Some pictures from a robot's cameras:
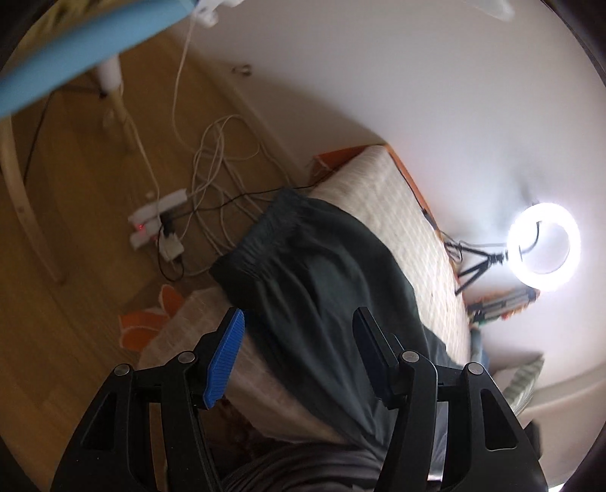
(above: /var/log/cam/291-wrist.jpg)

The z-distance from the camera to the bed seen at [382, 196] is 35.6 centimeters.
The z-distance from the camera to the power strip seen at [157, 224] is 38.9 centimeters.
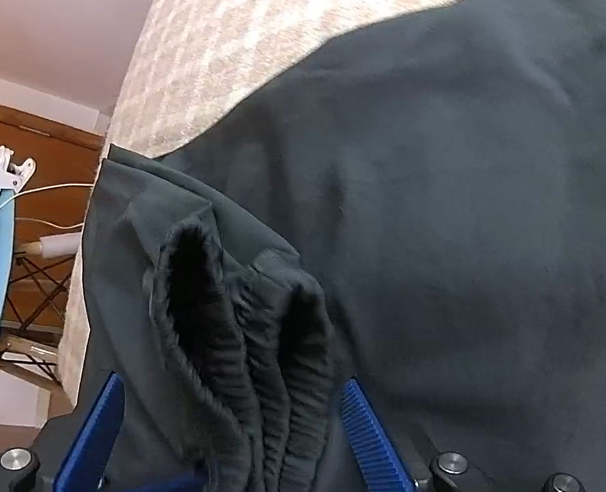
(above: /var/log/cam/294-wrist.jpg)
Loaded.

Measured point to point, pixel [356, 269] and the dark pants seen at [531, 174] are 5.4 centimeters apart.
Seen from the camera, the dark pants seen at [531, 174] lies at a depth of 8.5 centimeters.
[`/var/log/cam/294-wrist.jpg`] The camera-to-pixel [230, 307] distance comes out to 11.4 centimeters.
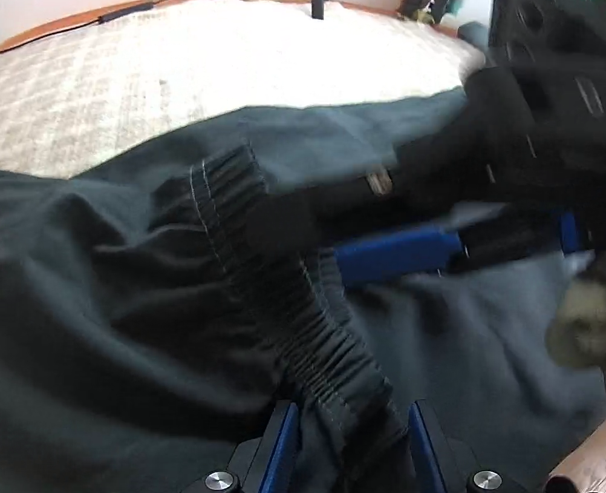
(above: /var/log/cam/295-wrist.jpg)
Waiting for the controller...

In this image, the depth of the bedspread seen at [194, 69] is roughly 27.5 centimeters.
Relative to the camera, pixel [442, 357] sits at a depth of 15.1 centimeters.
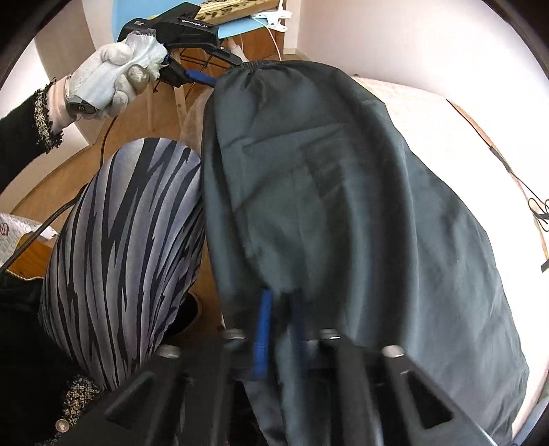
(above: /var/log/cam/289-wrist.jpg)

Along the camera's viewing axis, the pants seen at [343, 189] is 14.7 centimeters out.
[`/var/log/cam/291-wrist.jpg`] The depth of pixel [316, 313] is 16.2 centimeters.
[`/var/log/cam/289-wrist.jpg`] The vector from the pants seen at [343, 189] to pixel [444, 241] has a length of 9.8 centimeters.
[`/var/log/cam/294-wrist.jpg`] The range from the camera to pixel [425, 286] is 9.9 centimeters.
